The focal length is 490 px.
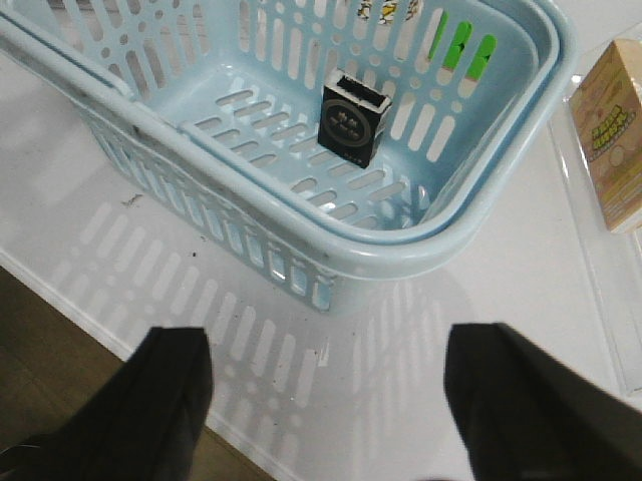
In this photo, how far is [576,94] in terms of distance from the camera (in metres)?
0.497

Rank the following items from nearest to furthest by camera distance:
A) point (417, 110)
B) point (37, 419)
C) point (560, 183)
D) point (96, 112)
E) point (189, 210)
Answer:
point (96, 112)
point (189, 210)
point (417, 110)
point (560, 183)
point (37, 419)

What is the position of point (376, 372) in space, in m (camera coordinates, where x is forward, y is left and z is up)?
(0.373, -0.044, -0.108)

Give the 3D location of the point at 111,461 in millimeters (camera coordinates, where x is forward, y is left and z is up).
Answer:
(72, 30, -34)

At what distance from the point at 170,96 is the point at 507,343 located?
426 mm

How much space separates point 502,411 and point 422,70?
0.338m

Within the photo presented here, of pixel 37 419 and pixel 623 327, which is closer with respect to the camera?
pixel 623 327

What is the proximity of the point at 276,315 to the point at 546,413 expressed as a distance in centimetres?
31.5

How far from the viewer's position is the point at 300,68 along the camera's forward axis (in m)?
0.453

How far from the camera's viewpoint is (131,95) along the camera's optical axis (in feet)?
0.811

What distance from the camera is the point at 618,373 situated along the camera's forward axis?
388mm

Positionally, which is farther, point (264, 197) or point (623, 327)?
point (623, 327)

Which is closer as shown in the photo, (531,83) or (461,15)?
(531,83)

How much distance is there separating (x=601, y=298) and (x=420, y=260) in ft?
0.936

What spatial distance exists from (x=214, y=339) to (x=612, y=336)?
31.8 cm

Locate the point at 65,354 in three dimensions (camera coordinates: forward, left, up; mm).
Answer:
(1150, 582, -290)

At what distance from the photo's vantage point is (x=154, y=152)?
0.843 feet

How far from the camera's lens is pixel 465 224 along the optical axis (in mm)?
221

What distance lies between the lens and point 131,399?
8.6 centimetres

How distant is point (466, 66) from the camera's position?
0.352m

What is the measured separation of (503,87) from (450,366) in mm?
278

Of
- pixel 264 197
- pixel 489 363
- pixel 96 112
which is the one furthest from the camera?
pixel 96 112

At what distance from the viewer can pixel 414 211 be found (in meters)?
0.434
